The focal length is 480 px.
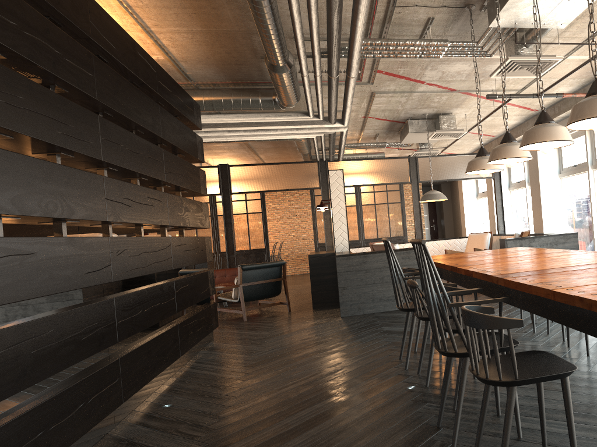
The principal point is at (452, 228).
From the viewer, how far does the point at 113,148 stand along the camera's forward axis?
3.24 meters

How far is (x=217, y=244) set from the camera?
1086cm

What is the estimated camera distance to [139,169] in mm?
3658

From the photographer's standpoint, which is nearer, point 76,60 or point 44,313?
point 44,313

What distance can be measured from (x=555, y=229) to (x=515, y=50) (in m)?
5.05

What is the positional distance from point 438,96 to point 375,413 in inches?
220

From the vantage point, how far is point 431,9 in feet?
14.7

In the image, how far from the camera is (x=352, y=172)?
1061 cm

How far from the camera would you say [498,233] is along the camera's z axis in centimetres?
1139

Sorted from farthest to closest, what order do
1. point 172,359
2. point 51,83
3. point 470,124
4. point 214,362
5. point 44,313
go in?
point 470,124 → point 214,362 → point 172,359 → point 51,83 → point 44,313

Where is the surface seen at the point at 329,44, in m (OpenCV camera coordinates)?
(-1.06, -1.57, 4.15)

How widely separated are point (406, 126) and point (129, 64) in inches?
227

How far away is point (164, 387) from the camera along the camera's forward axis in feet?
12.5

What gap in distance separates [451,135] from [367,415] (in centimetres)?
656

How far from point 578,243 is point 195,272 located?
16.7 ft

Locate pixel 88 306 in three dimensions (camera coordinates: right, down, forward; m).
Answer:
(-2.05, 0.44, 2.74)

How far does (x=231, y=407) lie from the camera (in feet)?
10.6

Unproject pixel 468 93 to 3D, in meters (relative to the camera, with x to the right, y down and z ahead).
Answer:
(0.24, -2.08, 7.47)

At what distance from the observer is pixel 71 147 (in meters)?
2.70

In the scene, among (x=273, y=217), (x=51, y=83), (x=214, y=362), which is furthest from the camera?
(x=273, y=217)

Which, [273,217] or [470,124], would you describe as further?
[273,217]

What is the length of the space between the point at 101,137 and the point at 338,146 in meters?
6.95

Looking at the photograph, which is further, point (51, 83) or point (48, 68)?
point (51, 83)
